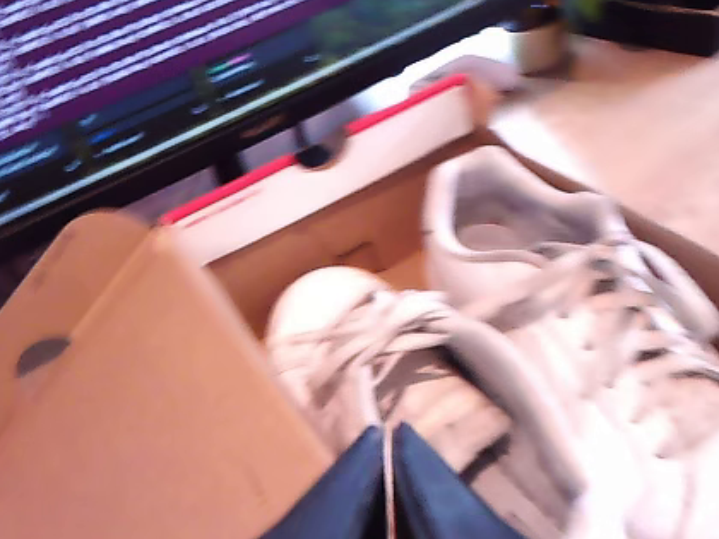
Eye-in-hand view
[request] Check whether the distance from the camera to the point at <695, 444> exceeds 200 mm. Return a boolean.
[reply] true
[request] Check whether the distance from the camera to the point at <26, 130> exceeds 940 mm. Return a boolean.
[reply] false
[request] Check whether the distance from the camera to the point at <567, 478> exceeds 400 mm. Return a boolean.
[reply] false
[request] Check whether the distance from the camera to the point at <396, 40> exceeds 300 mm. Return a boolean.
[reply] true
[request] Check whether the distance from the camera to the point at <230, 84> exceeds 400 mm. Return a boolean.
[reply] true
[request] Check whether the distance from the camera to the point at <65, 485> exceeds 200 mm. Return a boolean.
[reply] true
